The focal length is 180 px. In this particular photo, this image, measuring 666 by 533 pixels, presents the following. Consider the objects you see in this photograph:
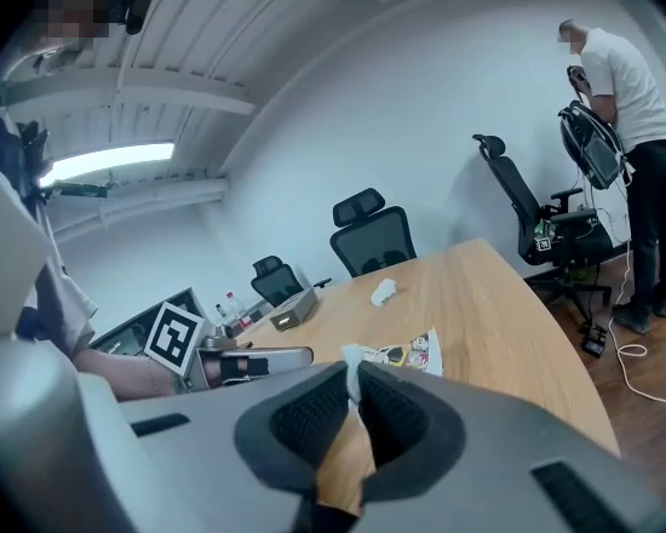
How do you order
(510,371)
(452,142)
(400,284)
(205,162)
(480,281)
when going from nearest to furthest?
(510,371) → (480,281) → (400,284) → (452,142) → (205,162)

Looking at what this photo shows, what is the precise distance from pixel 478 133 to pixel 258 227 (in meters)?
2.521

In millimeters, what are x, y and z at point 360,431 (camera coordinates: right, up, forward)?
(28, -201, 173)

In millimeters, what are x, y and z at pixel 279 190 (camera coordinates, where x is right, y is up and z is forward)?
(-619, 856, 1988)

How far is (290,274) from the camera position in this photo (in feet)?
6.891

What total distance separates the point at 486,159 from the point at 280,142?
191.1 centimetres

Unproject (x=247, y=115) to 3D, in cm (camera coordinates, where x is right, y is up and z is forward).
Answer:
(-101.6, 172.7, 170.3)

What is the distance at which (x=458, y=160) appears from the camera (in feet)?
3.545

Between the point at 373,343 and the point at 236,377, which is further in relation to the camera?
the point at 373,343

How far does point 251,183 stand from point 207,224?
3.948ft

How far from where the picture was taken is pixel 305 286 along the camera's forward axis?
2273 millimetres

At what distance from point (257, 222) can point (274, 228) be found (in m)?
0.321

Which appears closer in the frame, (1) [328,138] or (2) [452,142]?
(2) [452,142]

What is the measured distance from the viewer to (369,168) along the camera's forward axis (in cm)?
144.2

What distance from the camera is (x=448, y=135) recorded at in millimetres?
1047

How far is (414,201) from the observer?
4.451 ft

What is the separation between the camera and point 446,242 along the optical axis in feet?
4.341

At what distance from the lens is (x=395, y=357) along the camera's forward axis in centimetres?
21.3

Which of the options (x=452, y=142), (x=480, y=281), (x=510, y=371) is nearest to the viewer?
(x=510, y=371)

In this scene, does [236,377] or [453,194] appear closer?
[236,377]

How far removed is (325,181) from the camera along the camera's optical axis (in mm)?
1683

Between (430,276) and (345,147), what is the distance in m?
1.472

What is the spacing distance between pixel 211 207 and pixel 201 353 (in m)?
3.274
